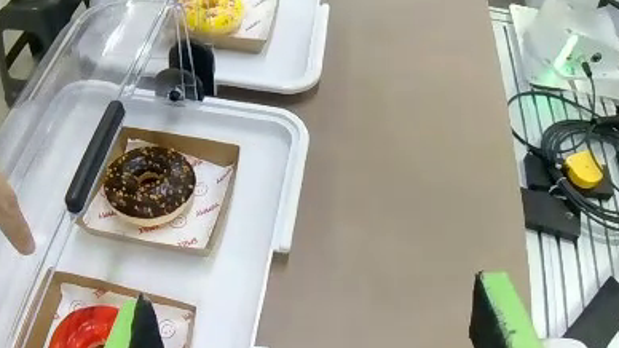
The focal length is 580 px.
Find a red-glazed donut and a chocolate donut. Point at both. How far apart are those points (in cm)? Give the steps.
Red-glazed donut: pixel (83, 329), depth ≈ 46.3 cm
Chocolate donut: pixel (150, 181), depth ≈ 57.5 cm
Gap across the image ≈ 12.8 cm
Depth gap = 57.5 − 46.3 = 11.2 cm
Total distance = √(gap across the image² + depth gap²) = √(12.8² + 11.2²) = 17.0 cm
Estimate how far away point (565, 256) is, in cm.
72.7
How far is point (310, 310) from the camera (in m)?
0.523
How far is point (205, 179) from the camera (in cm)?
60.3
